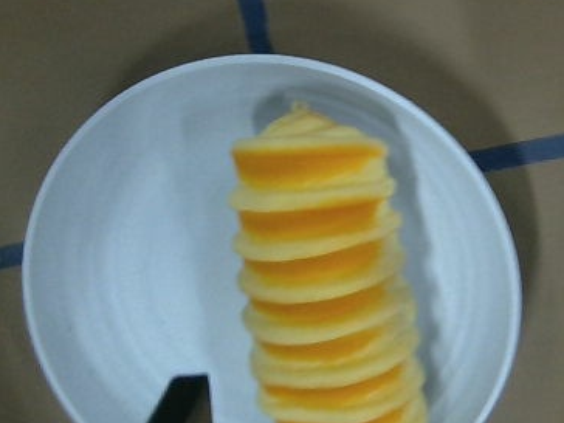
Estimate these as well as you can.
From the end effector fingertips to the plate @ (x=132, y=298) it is 19.3 centimetres.
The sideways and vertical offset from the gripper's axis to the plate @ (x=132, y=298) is 11.6 centimetres left and 3.3 centimetres down.
